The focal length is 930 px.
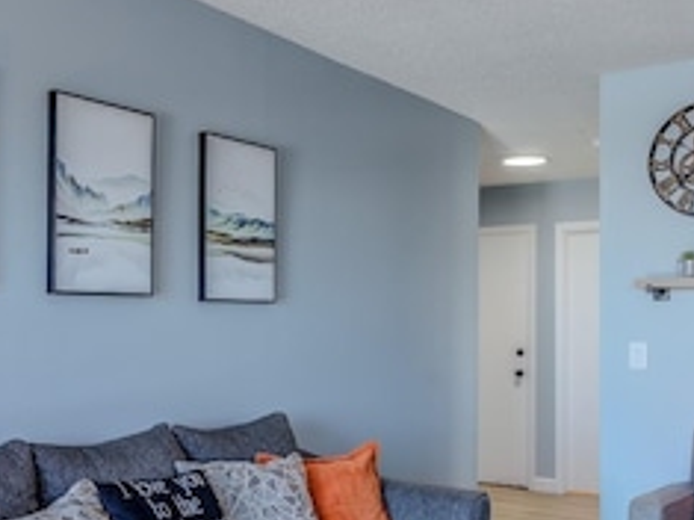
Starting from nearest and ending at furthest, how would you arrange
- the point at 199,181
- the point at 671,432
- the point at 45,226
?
the point at 45,226 < the point at 199,181 < the point at 671,432

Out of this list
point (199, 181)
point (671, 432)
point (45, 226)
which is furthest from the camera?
point (671, 432)

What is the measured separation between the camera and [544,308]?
703 cm

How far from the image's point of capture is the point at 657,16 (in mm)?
3425

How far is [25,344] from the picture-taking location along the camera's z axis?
8.74 feet

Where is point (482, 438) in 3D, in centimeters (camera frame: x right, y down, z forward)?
(107, 141, 720)

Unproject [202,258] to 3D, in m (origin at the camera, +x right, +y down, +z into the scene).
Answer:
(-0.52, 0.00, 3.32)

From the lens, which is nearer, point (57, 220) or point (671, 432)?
point (57, 220)

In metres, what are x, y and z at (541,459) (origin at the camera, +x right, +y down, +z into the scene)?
(1.47, 1.52, 6.91)

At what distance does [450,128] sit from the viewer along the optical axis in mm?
4900

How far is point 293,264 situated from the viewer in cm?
379

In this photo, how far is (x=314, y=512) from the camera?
2830 millimetres

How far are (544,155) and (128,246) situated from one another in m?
3.68

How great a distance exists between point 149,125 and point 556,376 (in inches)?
181

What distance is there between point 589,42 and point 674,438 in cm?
169

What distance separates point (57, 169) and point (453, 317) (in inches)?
101

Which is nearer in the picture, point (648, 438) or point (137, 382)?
point (137, 382)

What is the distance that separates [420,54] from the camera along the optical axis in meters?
3.91

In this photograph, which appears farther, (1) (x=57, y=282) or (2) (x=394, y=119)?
(2) (x=394, y=119)

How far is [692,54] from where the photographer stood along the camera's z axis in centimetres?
389

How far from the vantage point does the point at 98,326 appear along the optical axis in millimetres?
2910

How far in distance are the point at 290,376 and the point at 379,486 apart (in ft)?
2.69

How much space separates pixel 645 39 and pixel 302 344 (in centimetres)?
181
